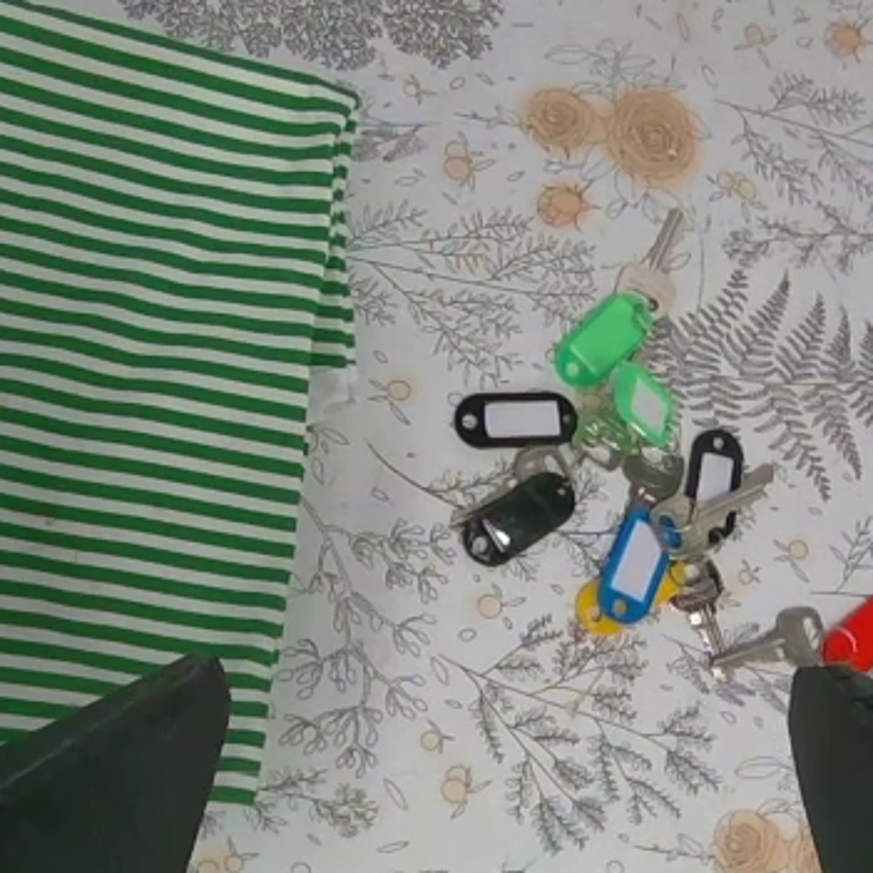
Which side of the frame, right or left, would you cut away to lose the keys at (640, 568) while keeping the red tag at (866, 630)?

Left.

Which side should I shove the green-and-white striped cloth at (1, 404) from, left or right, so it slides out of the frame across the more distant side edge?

Left.

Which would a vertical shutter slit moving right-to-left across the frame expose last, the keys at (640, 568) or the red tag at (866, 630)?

The keys.

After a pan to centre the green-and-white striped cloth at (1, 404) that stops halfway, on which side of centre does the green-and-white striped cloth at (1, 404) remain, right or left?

Left.

